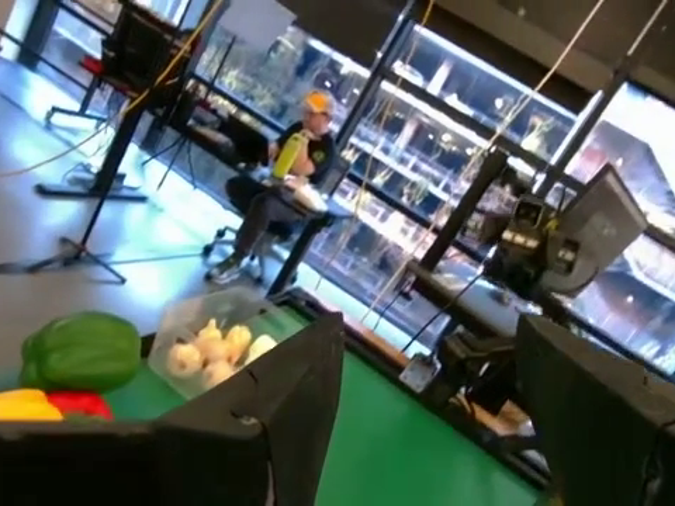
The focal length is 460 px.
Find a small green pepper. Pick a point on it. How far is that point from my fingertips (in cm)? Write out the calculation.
Where the fingertips would meet: pixel (431, 337), depth ≈ 11.0 cm
Small green pepper: pixel (83, 350), depth ≈ 38.0 cm
Forward = object depth - fingertip depth = 38.0 - 11.0 = 27.0 cm
Right of the fingertips ≈ -26.8 cm
Down from the fingertips ≈ 5.9 cm
Straight-line distance = sqrt(forward^2 + right^2 + down^2) = sqrt(27.0^2 + (-26.8)^2 + 5.9^2) = 38.5 cm
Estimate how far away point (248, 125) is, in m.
2.562
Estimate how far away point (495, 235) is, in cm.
71.0
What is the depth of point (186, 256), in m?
2.872
